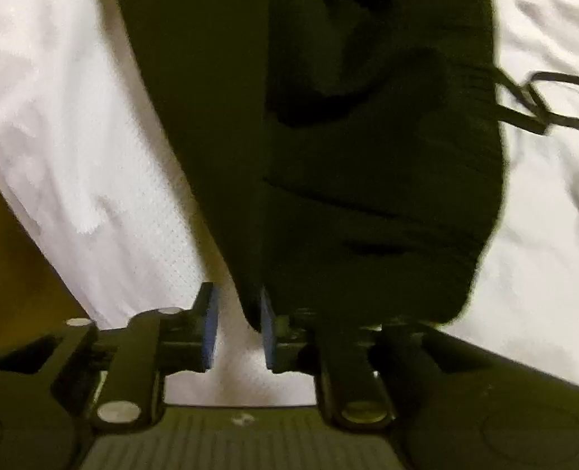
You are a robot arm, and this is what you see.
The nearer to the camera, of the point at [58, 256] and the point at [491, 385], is the point at [491, 385].
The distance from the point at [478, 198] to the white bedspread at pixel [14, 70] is 30.2 cm.
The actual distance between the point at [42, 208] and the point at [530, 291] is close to 31.5 cm.
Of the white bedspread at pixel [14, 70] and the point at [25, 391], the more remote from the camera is the white bedspread at pixel [14, 70].
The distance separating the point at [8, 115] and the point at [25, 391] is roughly 21.9 cm.
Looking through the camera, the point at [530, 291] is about 24.6 cm away.
